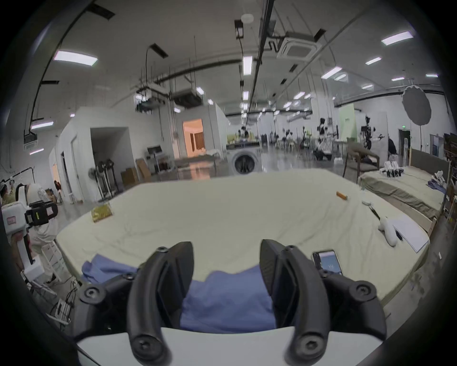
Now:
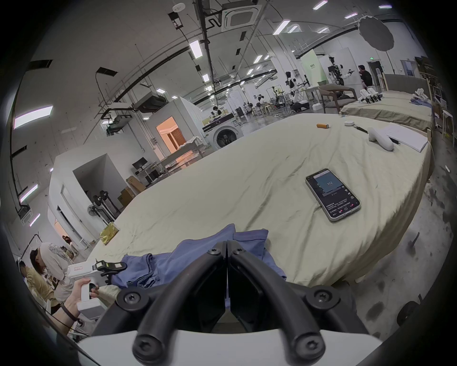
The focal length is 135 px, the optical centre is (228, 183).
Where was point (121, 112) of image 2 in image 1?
[157, 95]
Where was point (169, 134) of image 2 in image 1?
[192, 134]
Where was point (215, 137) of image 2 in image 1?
[235, 158]
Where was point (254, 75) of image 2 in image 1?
[290, 109]
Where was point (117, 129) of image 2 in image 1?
[147, 109]
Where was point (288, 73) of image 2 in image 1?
[322, 119]
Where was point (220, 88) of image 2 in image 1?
[255, 110]
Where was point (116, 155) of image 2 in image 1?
[135, 133]
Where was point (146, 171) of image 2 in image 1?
[157, 160]
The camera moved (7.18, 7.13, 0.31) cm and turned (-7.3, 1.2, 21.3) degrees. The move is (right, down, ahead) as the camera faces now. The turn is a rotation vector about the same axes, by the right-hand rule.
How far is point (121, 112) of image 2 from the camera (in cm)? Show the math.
Match in image 1: (157, 95)
Lens distortion: too large to triangulate
Estimated depth ≈ 458.4 cm
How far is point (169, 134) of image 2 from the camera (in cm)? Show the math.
Match in image 1: (192, 134)
Lens distortion: too large to triangulate
Estimated depth ≈ 688.6 cm
